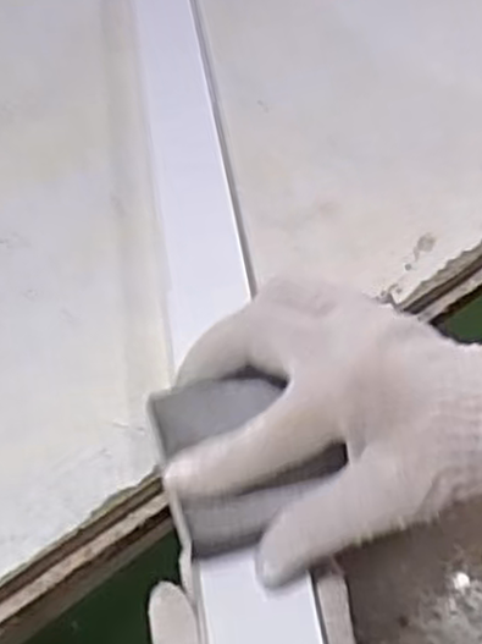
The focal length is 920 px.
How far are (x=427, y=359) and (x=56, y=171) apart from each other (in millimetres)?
298

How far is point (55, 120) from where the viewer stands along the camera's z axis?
2.014ft

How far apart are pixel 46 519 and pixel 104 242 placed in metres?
0.177

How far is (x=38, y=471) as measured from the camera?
44.7 centimetres

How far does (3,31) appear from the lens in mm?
695

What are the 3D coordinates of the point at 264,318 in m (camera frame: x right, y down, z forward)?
(0.010, -0.002, 0.399)

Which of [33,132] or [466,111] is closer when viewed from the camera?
[33,132]

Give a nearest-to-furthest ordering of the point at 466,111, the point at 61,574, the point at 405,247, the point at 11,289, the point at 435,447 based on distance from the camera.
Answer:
the point at 435,447, the point at 61,574, the point at 11,289, the point at 405,247, the point at 466,111

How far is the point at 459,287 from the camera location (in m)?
0.565

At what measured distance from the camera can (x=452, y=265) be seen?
55.8 centimetres

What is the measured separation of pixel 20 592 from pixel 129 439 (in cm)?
8.5

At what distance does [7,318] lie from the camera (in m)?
0.503

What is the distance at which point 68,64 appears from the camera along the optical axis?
2.172 feet

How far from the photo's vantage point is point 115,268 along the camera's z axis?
1.753 feet

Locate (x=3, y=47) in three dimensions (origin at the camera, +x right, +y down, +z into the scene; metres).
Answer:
(-0.183, -0.211, 0.680)

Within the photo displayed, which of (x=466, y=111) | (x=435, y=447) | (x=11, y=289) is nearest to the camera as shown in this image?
(x=435, y=447)

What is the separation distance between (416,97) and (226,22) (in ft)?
0.537

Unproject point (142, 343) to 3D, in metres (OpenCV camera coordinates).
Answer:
(-0.053, 0.011, 0.499)

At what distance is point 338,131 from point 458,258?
13.7 cm

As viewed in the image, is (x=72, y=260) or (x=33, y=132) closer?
(x=72, y=260)

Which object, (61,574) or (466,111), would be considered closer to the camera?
(61,574)

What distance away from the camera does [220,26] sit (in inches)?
27.78

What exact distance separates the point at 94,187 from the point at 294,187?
0.423 ft
